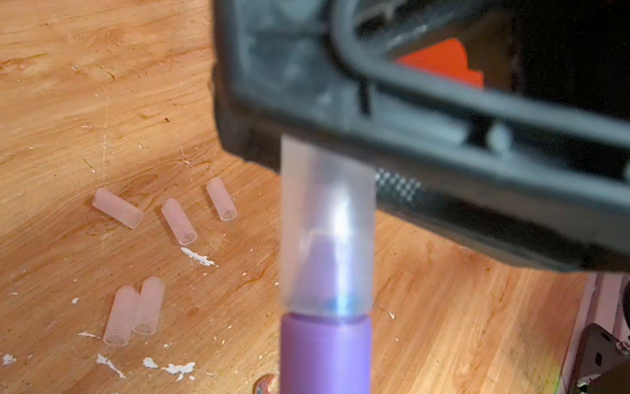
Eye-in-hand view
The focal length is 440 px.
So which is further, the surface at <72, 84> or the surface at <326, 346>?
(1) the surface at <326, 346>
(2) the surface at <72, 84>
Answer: (2) the surface at <72, 84>
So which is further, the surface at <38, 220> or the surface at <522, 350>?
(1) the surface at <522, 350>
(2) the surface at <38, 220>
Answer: (1) the surface at <522, 350>
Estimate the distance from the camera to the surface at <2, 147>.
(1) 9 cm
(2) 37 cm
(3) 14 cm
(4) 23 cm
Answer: (2) 37 cm
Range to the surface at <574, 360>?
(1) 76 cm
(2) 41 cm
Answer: (2) 41 cm
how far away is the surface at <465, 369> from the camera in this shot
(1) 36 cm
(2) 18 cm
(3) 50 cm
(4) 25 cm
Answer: (1) 36 cm
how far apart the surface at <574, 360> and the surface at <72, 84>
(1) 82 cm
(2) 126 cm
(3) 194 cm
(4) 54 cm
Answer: (4) 54 cm
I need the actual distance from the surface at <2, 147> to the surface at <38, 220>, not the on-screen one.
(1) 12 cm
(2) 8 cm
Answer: (2) 8 cm
